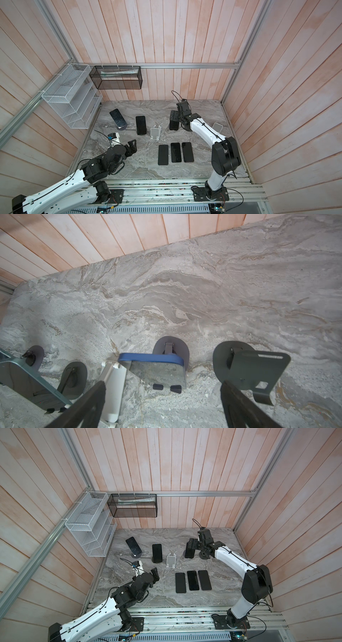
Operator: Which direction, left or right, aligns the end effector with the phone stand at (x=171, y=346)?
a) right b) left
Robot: a
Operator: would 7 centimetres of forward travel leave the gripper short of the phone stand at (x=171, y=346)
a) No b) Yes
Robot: b
